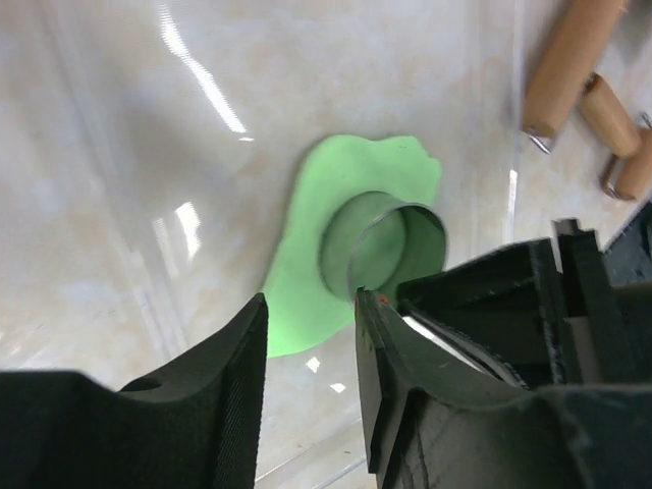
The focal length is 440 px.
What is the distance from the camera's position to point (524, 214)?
1.133 feet

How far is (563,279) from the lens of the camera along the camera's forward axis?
0.646ft

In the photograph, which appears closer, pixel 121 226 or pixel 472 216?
pixel 121 226

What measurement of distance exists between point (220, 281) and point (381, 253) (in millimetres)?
96

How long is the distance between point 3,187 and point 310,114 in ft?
0.44

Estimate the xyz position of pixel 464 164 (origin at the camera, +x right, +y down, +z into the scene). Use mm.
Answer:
(91, -53, 292)

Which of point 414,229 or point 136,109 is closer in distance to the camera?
point 136,109

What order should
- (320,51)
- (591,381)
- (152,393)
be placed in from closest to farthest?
(152,393) → (591,381) → (320,51)

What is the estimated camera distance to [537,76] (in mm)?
292

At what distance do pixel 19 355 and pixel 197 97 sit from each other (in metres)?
0.13

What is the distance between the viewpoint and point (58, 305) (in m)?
0.18

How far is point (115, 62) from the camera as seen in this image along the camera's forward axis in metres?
0.17

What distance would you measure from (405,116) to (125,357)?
0.20 m

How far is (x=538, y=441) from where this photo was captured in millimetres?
36

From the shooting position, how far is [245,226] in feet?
0.72

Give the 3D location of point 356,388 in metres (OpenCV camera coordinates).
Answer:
(0.021, 0.099, 0.304)

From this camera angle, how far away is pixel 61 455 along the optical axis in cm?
3.2
